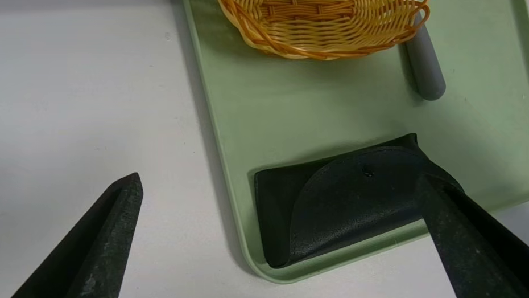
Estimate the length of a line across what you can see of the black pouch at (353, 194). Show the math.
True size ≈ 6.5 cm
Edge pixels: (340, 154), (368, 238)
Size in pixels = √((368 - 340)² + (238 - 154)²) = 89 px
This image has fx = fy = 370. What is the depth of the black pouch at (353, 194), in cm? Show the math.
Distance = focal length × true size / size in pixels = 370 × 6.5 / 89 = 27.0 cm
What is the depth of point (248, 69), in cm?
29.0
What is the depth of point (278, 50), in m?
0.244
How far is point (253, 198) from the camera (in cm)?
28.0
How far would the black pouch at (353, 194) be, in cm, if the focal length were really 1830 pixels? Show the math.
Distance = focal length × true size / size in pixels = 1830 × 6.5 / 89 = 133.7 cm
